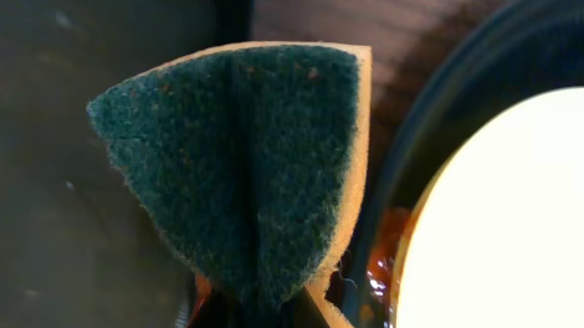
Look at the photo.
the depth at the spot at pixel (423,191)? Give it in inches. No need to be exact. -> 7 inches
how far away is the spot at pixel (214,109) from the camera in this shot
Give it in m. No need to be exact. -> 0.08 meters
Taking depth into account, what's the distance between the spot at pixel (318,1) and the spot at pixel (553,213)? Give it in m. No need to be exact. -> 0.13 meters
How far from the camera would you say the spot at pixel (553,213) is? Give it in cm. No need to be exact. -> 18 centimeters
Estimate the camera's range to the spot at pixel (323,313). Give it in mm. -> 75 millimeters
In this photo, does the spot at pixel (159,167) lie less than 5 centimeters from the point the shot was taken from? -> No
